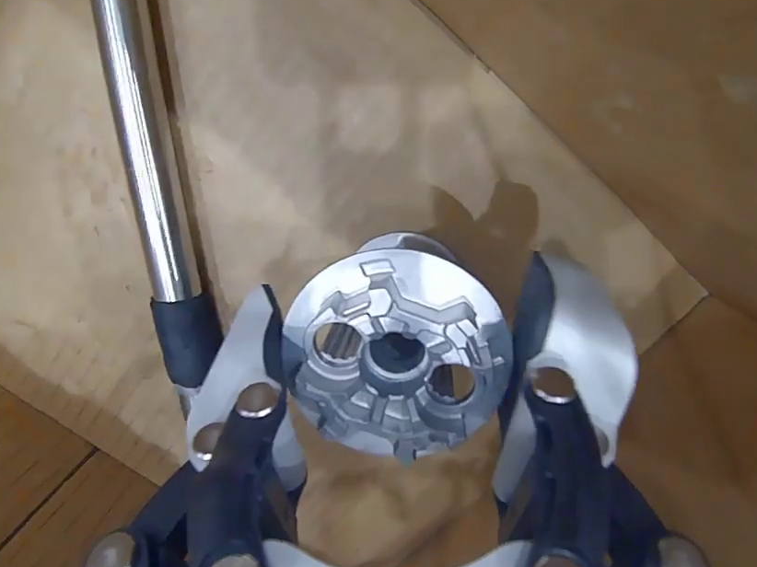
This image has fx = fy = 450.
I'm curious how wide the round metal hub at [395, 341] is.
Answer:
5.4 cm
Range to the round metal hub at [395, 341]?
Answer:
11.4 cm
